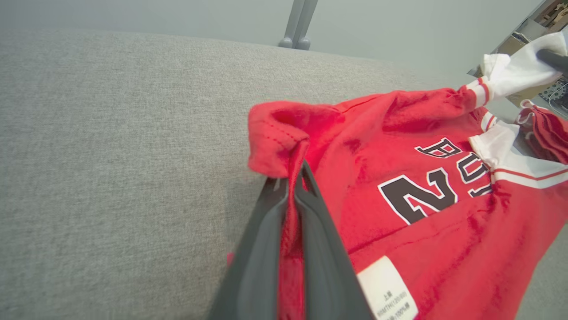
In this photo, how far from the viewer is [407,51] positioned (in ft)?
2.471

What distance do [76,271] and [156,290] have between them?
3.8cm

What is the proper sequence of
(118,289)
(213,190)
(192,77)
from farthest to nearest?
(192,77)
(213,190)
(118,289)

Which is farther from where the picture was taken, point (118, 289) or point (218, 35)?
point (218, 35)

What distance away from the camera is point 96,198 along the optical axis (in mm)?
115

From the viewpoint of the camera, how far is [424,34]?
71.5 centimetres

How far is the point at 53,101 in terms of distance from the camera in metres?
0.142

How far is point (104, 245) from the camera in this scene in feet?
0.341

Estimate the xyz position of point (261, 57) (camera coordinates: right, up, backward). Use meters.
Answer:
(-0.026, 0.109, -0.248)

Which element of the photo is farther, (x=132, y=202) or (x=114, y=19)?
(x=114, y=19)

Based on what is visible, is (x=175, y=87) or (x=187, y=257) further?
(x=175, y=87)

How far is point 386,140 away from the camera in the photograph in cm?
20.0

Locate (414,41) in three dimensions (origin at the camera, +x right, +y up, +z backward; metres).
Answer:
(0.448, 0.378, -0.730)

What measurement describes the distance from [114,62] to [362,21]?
663 millimetres

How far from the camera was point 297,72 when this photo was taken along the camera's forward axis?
248 mm

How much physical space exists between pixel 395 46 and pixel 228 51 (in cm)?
70.1

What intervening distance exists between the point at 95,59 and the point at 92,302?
0.601ft

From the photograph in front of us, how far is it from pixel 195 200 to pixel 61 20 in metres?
0.449

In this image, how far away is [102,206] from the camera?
114mm

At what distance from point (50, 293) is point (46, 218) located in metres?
0.037

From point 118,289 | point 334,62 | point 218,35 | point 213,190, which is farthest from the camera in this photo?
point 218,35

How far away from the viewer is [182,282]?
105 millimetres

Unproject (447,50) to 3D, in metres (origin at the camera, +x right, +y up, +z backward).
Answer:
(0.607, 0.380, -0.787)
